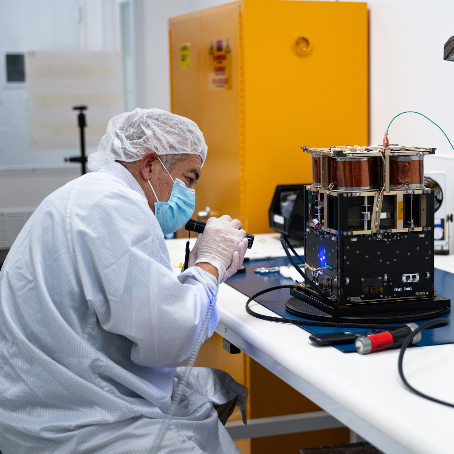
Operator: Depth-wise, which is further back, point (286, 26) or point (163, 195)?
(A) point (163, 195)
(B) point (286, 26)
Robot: (B)
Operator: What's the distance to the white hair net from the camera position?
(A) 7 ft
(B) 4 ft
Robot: (A)
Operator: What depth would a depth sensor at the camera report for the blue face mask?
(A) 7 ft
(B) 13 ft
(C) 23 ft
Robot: (A)
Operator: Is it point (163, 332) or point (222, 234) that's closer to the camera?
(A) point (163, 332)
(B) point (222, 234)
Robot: (A)
